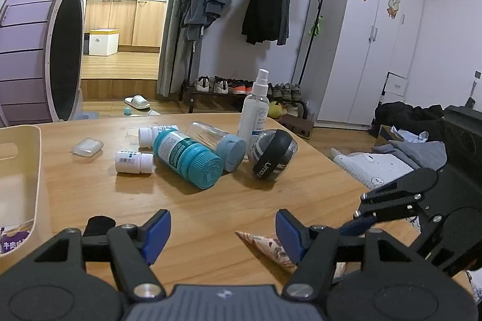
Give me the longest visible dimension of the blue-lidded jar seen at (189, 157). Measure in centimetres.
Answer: It measures roughly 9.7 cm.
